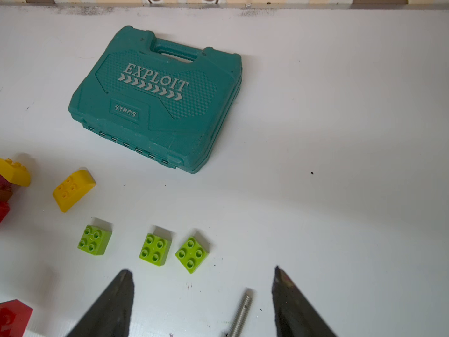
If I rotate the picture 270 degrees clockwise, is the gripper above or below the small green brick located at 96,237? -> Above.
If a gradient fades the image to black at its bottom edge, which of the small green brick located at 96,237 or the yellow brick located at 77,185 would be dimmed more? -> The small green brick.
